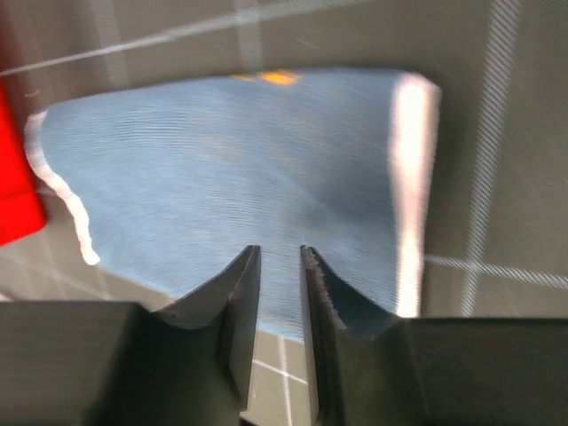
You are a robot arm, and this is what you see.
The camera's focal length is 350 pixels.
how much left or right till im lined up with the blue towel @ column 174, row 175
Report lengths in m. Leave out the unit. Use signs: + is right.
-0.064
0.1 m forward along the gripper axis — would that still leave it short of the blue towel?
No.
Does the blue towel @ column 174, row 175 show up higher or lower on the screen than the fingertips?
Higher.
